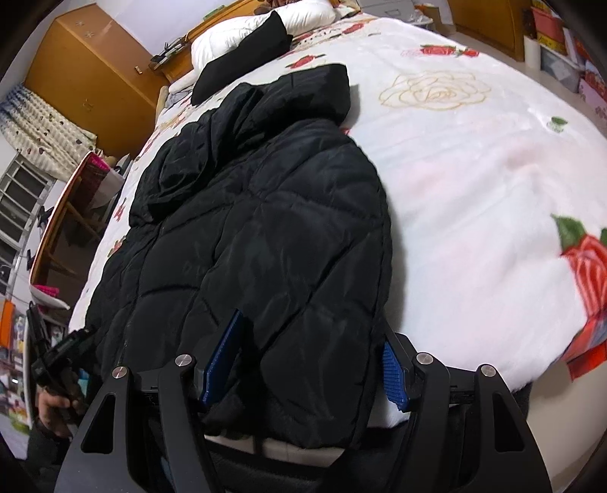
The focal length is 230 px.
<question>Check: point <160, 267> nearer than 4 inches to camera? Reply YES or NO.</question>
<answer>NO</answer>
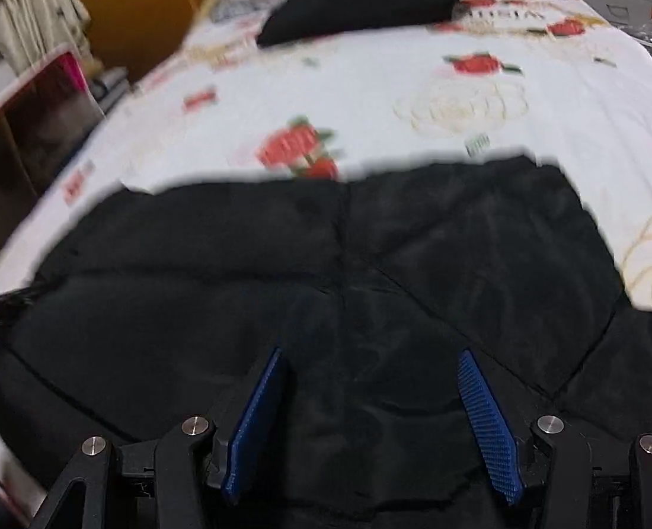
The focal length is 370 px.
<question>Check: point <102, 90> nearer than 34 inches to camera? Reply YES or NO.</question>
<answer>NO</answer>
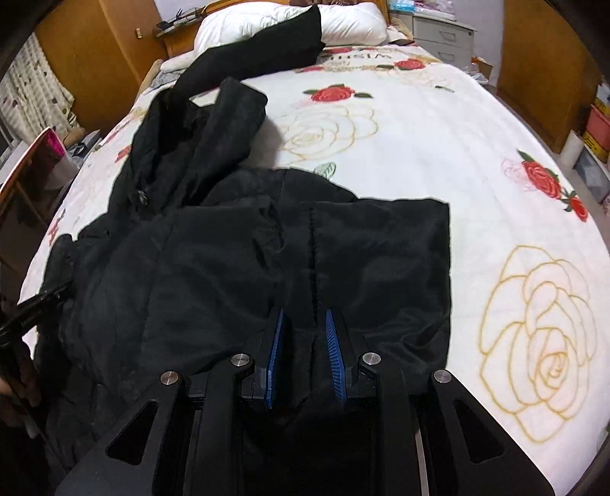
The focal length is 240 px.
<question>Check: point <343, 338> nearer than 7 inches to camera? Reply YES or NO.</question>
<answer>YES</answer>
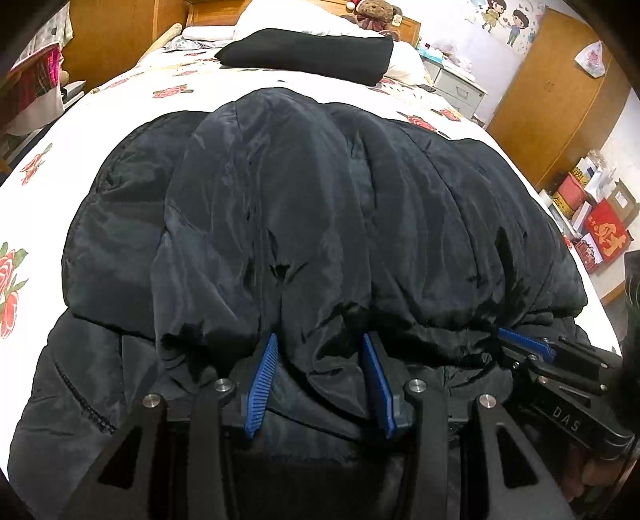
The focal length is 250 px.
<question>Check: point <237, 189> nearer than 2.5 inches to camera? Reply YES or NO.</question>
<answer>NO</answer>
